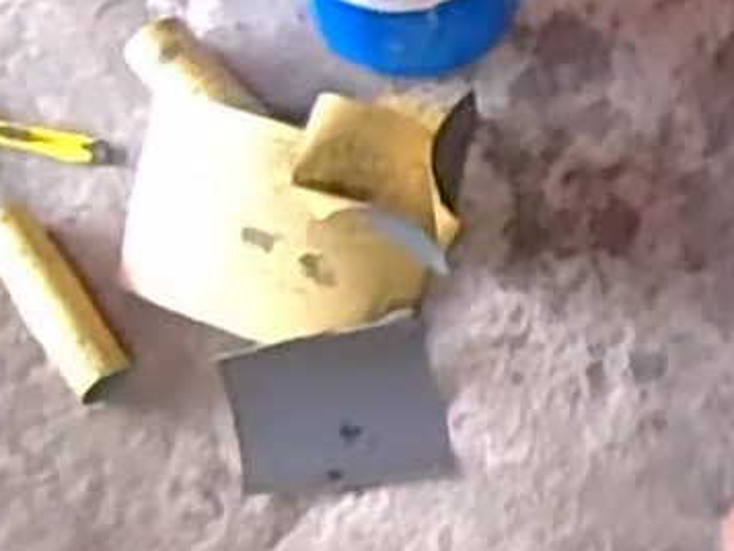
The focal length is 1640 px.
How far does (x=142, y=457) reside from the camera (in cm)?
121.5

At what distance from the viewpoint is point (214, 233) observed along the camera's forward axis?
3.955 feet

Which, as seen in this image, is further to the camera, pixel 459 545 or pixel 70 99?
pixel 70 99

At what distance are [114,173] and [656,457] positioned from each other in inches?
18.03

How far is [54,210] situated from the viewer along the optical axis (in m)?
1.252

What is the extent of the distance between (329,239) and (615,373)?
0.227 meters

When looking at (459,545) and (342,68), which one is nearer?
(459,545)

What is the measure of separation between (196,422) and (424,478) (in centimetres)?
17.6

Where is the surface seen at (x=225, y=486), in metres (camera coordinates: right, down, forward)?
(-0.104, 0.155, 1.210)

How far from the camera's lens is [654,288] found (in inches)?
46.93

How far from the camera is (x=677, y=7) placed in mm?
1248

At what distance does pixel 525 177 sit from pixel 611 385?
0.170m

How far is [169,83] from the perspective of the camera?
47.80 inches

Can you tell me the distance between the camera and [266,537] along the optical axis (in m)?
1.186

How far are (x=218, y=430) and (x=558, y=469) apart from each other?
0.829ft

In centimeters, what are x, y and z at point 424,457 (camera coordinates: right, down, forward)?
(4.2, 13.2, 118.5)

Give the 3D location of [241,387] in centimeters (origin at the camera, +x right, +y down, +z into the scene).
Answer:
(-9.1, 8.2, 120.2)

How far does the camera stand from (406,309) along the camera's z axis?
1188 mm

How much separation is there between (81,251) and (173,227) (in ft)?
0.262

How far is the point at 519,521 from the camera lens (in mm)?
1155
